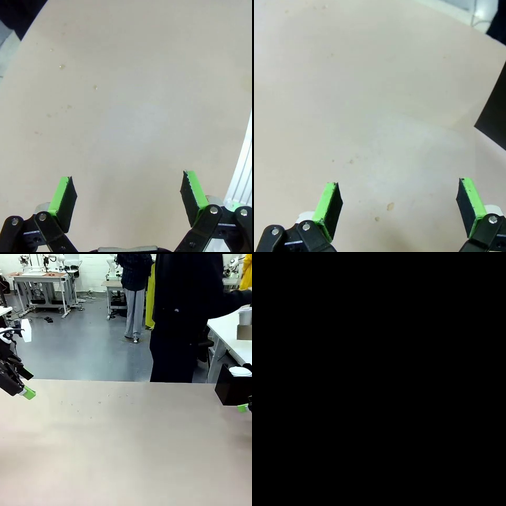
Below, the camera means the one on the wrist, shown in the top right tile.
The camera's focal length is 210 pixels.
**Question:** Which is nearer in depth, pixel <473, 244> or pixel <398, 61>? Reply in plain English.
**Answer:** Pixel <473, 244> is nearer the lens.

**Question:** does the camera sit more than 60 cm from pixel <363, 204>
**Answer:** No.

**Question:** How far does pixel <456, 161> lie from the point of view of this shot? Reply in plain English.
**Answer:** Looks like 24.5 cm.

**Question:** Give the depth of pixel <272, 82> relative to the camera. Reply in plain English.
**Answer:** That's 36.3 cm.

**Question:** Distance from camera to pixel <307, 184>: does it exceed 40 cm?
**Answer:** No.

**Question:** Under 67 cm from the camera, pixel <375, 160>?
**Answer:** Yes.

